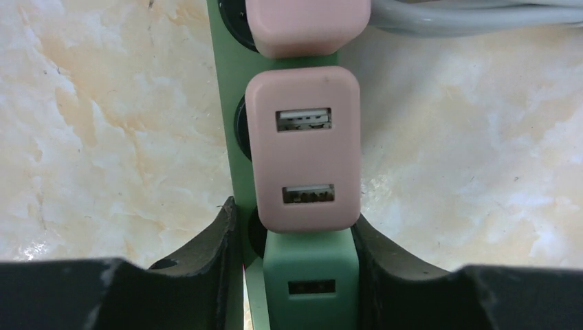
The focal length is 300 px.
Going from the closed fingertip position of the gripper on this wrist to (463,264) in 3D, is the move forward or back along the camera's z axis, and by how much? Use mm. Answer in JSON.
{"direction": "forward", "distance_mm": 20}

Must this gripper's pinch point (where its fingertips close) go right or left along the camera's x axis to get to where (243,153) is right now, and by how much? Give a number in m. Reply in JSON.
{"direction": "left", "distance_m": 0.020}

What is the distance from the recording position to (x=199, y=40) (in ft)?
0.437

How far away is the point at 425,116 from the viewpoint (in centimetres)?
14.5

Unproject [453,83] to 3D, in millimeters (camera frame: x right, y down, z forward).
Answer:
(75, -39, 140)

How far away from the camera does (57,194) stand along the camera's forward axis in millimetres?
154

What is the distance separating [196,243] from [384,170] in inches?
3.97

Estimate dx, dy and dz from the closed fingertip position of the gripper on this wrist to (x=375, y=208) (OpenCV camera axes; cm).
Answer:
(4.2, 0.4, 0.9)

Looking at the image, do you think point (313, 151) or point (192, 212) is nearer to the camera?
point (313, 151)

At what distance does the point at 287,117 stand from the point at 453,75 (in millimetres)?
104

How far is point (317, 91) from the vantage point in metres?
0.073

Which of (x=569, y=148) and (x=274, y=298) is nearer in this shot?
(x=274, y=298)

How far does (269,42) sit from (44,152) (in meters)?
0.142

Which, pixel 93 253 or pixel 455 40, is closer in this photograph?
pixel 455 40

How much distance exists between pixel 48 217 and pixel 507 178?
24.5cm

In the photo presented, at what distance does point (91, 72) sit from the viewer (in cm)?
13.7

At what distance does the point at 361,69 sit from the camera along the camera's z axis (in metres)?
0.138

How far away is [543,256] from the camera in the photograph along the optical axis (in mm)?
168

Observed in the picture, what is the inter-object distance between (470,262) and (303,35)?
16.9cm

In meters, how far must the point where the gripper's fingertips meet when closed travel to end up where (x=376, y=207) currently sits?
0.044

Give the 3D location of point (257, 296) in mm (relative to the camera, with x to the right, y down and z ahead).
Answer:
(-17, 57, 128)

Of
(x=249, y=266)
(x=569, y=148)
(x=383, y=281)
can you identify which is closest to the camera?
(x=383, y=281)

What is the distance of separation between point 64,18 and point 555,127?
0.238 meters

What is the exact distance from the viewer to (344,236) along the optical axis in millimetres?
86

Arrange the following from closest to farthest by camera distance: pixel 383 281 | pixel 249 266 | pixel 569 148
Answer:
pixel 383 281, pixel 249 266, pixel 569 148

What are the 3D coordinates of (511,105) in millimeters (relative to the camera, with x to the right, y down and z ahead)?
(105, -29, 143)

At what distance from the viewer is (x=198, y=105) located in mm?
142
